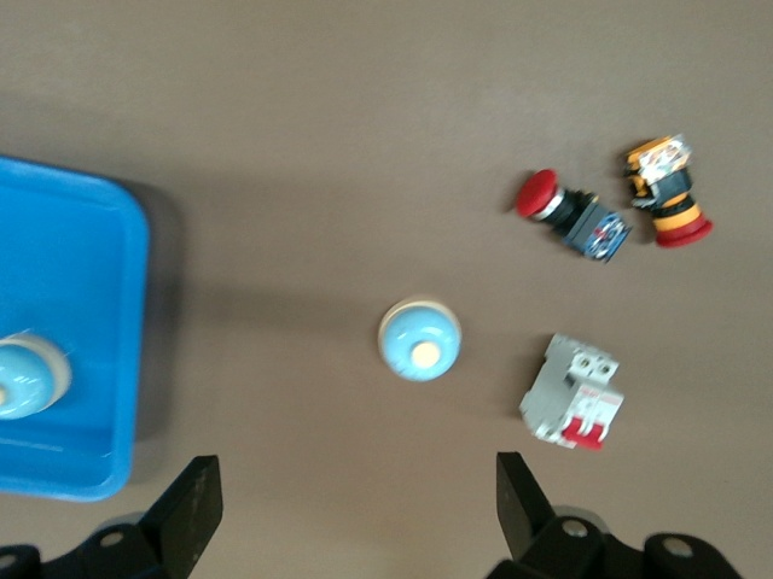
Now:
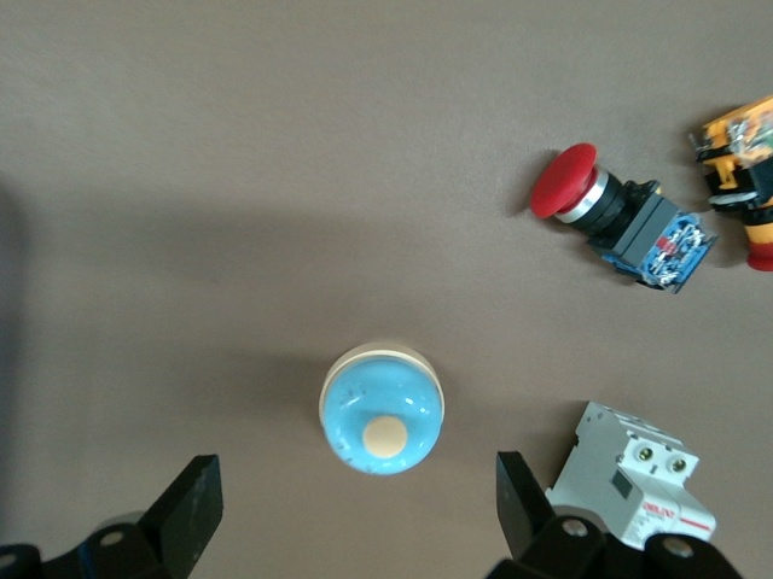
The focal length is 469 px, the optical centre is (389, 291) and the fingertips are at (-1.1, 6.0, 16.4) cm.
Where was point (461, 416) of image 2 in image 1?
[471, 345]
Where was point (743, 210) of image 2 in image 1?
[650, 210]
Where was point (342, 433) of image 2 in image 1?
[396, 355]
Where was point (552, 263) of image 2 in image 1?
[529, 244]
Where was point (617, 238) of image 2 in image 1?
[570, 228]
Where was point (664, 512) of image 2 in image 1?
[592, 393]
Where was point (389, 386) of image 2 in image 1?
[426, 325]
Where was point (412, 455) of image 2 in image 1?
[441, 367]
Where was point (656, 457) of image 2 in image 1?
[592, 364]
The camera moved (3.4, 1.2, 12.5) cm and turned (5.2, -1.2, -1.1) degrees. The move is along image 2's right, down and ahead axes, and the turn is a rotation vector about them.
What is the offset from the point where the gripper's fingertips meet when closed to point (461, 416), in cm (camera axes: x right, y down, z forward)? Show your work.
Match in image 1: (471, 345)
Lens distortion: small, but there's too little parallax to triangulate reliably
Depth ≈ 25.4 cm
Right of the camera = (x - centre x) * depth / focal length = (461 - 389) * 25.4 / 469 = 3.9 cm
Down from the camera = (y - centre y) * depth / focal length = (416 - 291) * 25.4 / 469 = 6.8 cm
Offset = (right, down, depth) - fingertips = (3.9, 6.8, 25.4) - (-1.1, 6.0, 16.4) = (5.0, 0.8, 9.0) cm
Between the fingers? no
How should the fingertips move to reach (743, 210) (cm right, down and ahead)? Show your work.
Match in image 1: (650, 210)
Lens distortion: small
Without the rotation = (650, 210) rotated by (-5.2, 1.2, 1.1) degrees = (661, 258)
Disparity in x = 661 - 743 = -82 px
Pixels from centre = 661 - 389 = 272 px
Depth = (focal length * move right - pixels from centre * move ahead) / disparity = (469 * 3.4 - 272 * 12.5) / (-82) = (1594.6 - 3400) / (-82) = -1805.4 / (-82) = 22.0 cm
Right of the camera ≈ 16.8 cm
Down from the camera ≈ -3.9 cm
Offset = (right, down, depth) - fingertips = (16.8, -3.9, 22.0) - (-1.1, 6.0, 16.4) = (17.9, -9.9, 5.6) cm
Between the fingers? no
